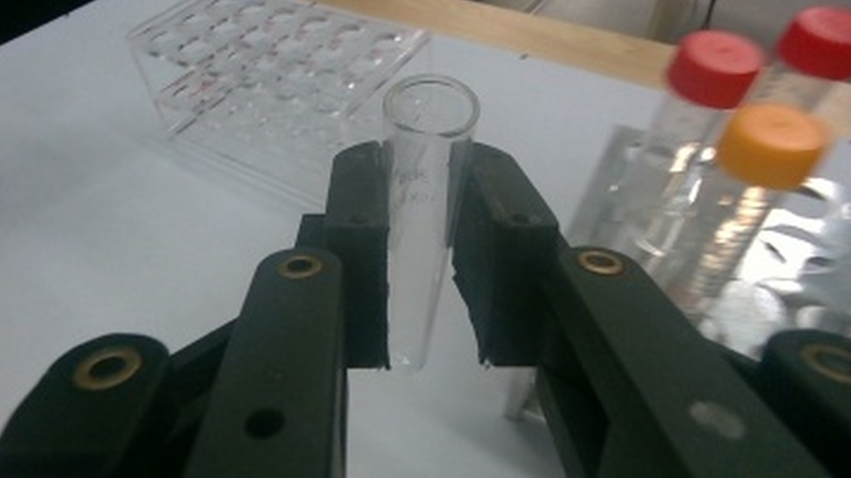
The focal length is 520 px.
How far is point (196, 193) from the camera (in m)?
0.303
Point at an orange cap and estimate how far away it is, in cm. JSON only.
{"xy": [771, 146], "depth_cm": 11.5}
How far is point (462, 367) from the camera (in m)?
0.218
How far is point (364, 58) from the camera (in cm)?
26.2
